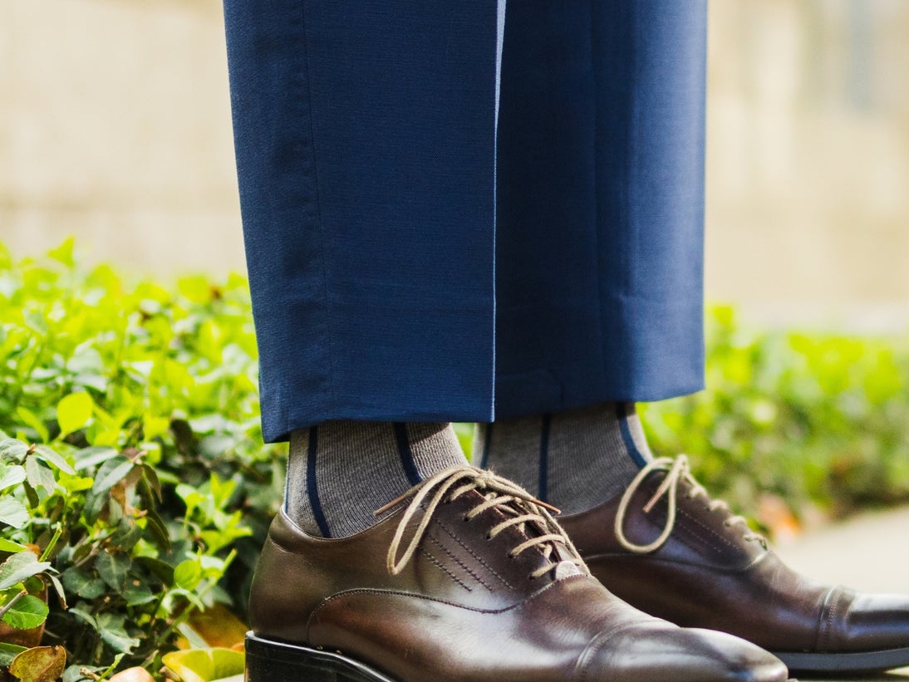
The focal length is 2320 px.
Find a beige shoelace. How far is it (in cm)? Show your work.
Location: (490, 500)
Edges: (377, 509), (562, 528)
Span in the image = √((562 − 377)² + (528 − 509)²) = 186 px
Actual span ≈ 9.7 cm
Depth = focal length × actual span ÷ span in the image = 2320 × 9.7 ÷ 186 = 121.0 cm
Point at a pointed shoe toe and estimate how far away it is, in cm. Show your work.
Location: (672, 667)
Edges: (577, 667), (785, 667)
Span in the image = 785 − 577 = 208 px
Actual span ≈ 10.2 cm
Depth = focal length × actual span ÷ span in the image = 2320 × 10.2 ÷ 208 = 113.8 cm
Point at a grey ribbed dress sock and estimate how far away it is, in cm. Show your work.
Location: (361, 470)
Edges: (286, 501), (454, 434)
Span in the image = √((454 − 286)² + (501 − 434)²) = 181 px
Actual span ≈ 9.6 cm
Depth = focal length × actual span ÷ span in the image = 2320 × 9.6 ÷ 181 = 123.0 cm
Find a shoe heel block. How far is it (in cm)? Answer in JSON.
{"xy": [300, 678], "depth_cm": 122.9}
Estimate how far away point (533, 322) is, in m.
1.36
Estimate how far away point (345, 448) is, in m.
1.23
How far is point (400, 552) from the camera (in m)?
1.21
